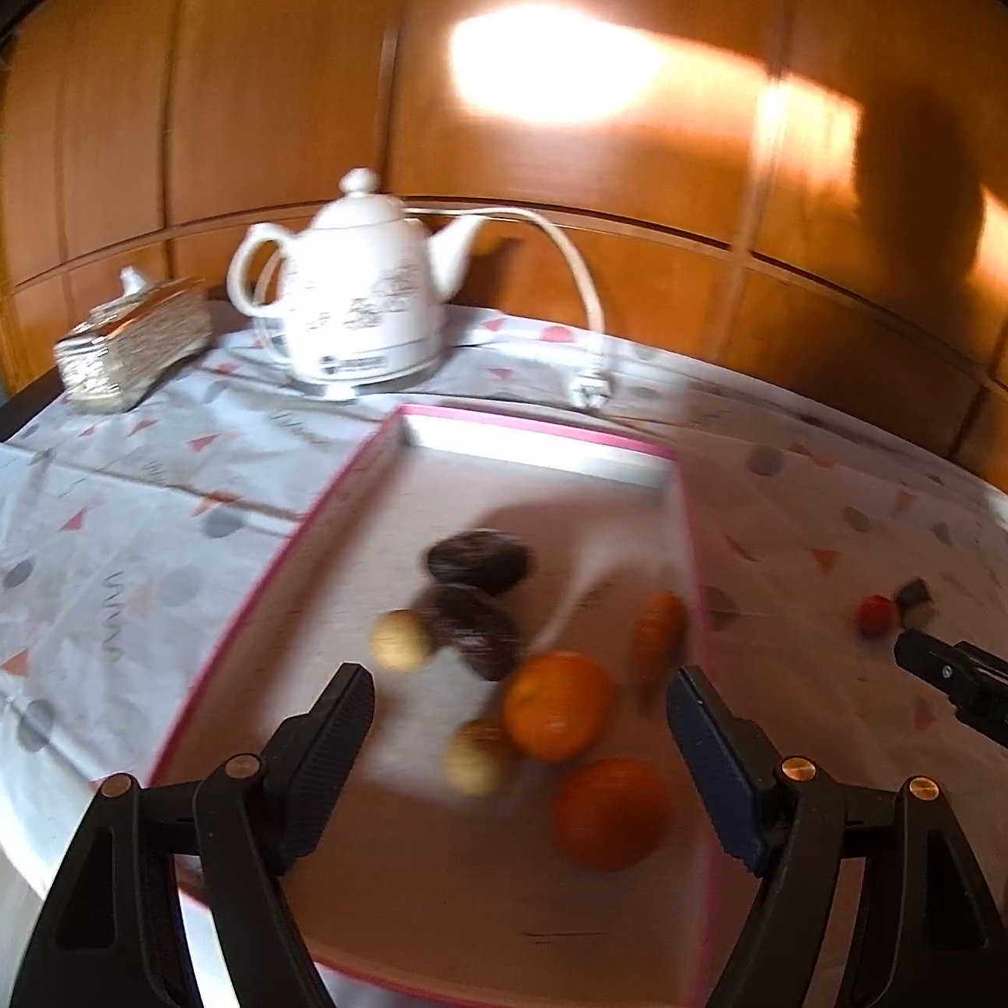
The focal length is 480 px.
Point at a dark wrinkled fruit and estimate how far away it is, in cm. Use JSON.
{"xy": [490, 561], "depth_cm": 20.6}
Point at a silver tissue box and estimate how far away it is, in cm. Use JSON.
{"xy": [141, 348], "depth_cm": 34.8}
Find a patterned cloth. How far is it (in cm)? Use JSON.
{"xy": [822, 505], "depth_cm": 33.6}
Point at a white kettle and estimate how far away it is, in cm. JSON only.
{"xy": [365, 281], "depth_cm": 31.8}
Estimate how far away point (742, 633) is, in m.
0.228
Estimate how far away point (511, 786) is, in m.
0.160
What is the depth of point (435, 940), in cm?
11.3
